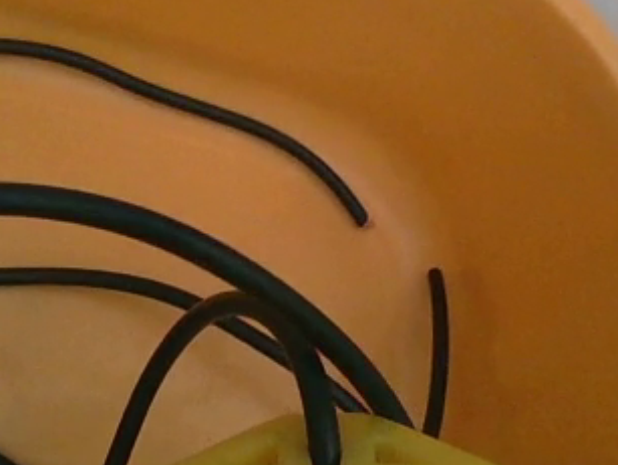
Between the surface at (357, 210) and the orange tub seen at (538, 65), the lens is nearest to the orange tub seen at (538, 65).
The vector from the surface at (548, 391) to the orange tub seen at (538, 65) has a length of 5.4 centimeters.
From the camera's viewpoint, the closer of the surface at (536, 156) and the surface at (294, 184) is the surface at (536, 156).
The estimated depth of the surface at (153, 7) from the camera is 14.2 centimeters.
Going straight from the surface at (536, 156) to the surface at (357, 210) covers 4.1 centimeters.
As far as I can tell, the surface at (548, 391) is 13.4 centimeters from the camera.
In the real scene, the surface at (153, 7) and the surface at (294, 184) are separated by 4.6 centimeters, point to point.
Straight-line distance, the surface at (168, 41) to the surface at (59, 23): 2.1 centimeters.
